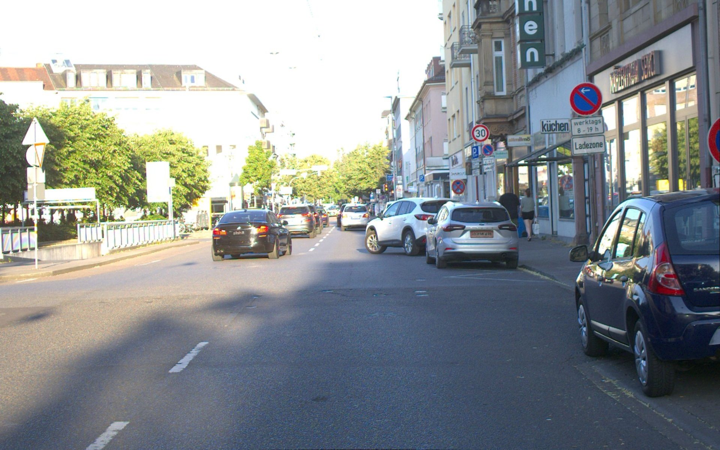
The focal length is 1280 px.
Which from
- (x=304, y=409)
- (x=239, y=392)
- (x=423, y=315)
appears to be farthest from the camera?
(x=423, y=315)

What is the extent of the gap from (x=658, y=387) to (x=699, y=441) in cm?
130

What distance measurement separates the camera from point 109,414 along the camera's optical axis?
9287 millimetres

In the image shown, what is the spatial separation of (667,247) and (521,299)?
9548 millimetres

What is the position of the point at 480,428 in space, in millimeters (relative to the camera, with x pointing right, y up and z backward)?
(839, -1410, -8770)

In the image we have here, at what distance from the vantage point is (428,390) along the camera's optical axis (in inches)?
406

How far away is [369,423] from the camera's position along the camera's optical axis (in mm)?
8908

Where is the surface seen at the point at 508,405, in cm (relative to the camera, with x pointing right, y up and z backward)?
(114, -139, -972)

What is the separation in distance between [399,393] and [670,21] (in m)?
17.4

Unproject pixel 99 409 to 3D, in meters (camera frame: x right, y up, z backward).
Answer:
(-1.92, -1.40, -9.56)

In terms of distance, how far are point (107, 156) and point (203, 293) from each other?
173 ft

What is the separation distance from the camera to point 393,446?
8.03 metres

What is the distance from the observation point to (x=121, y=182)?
249 ft

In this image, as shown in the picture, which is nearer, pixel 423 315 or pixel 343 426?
pixel 343 426

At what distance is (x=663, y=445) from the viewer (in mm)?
8156

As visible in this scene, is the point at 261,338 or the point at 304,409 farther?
the point at 261,338

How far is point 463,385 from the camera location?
10.7 metres

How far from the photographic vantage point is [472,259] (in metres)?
27.9

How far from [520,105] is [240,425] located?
1628 inches

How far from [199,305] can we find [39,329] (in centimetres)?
327

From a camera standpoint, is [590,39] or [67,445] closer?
[67,445]

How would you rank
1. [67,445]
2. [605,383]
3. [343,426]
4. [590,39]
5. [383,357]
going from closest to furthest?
[67,445] → [343,426] → [605,383] → [383,357] → [590,39]

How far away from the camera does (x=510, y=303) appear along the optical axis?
18486 millimetres
